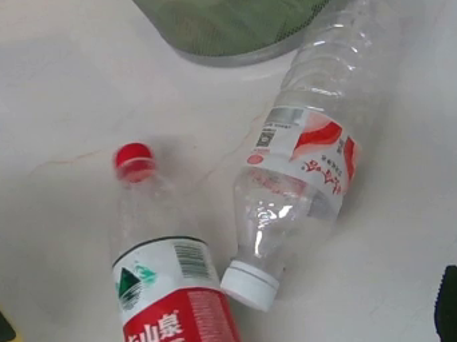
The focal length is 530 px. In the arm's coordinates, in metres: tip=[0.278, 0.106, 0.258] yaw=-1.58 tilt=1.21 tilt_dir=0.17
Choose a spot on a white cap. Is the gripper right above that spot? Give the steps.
White cap: at (249, 285)
Spot straight below the gripper: below the picture
Error right in the picture ≈ -0.054 m
Error up in the picture ≈ 0.081 m
Picture right, in the arm's axes = (cos(yaw), sin(yaw)) = (cos(-1.58), sin(-1.58)) = (-0.009, -1.000)
Picture up, in the arm's axes = (-sin(yaw), cos(yaw)) = (1.000, -0.009)
Move = error right × picture right + error up × picture up = -0.054 × (-0.009, -1.000) + 0.081 × (1.000, -0.009) = (0.081, 0.053) m
Target = tip + move = (0.278, 0.106) + (0.081, 0.053) = (0.359, 0.159) m
Distance to move = √(0.081² + 0.053²) = 0.097 m
Lined up (within 0.02 m)? 0.097 ≥ 0.02, so no
